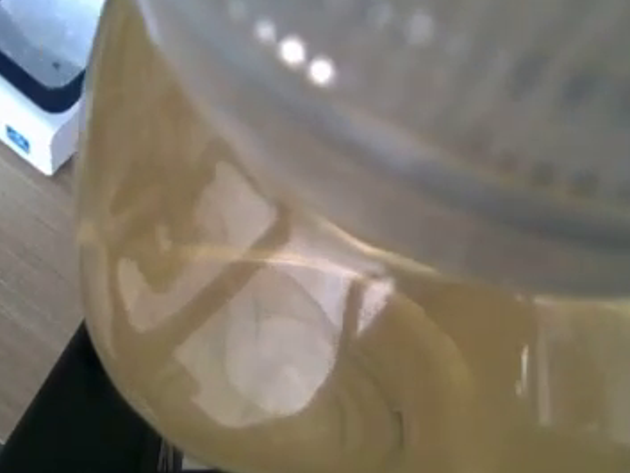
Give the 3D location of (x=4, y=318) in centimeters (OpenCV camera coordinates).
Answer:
(-18.1, 4.8, 33.4)

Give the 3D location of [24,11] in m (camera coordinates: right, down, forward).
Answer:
(-0.169, -0.131, 0.330)

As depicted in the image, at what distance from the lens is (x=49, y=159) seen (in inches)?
13.73

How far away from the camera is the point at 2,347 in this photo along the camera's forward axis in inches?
12.98

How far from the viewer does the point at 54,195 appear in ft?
1.196

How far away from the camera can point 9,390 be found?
1.065ft

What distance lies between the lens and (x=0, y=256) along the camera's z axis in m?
0.344

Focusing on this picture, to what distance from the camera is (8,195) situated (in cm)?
35.5

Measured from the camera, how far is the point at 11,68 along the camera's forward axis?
0.320m

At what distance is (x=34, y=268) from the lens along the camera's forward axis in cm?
34.9

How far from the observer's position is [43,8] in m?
0.333
